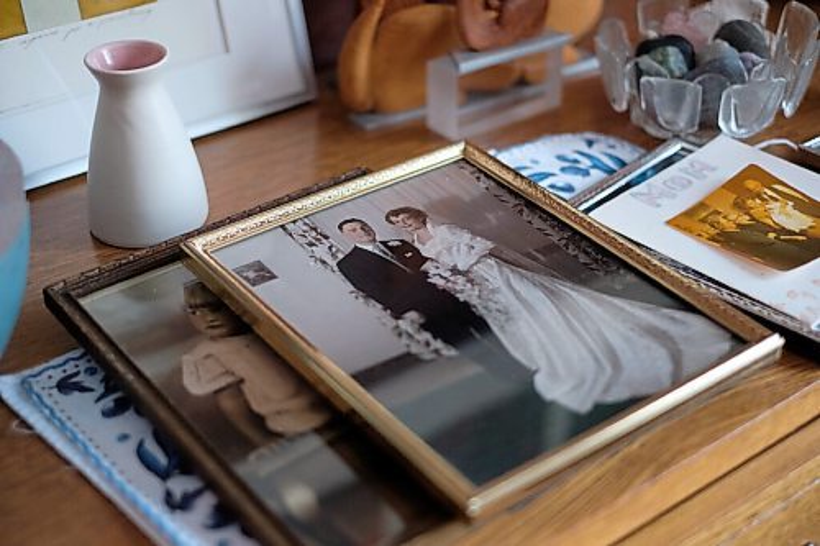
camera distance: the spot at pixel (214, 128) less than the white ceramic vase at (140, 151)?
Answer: No.
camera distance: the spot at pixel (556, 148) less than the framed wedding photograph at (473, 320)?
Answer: No.
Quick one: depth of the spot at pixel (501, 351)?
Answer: 0.906m.
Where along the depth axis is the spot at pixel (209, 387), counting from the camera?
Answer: 0.899m.
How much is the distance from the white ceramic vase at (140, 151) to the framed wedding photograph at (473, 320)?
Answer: 0.213m.
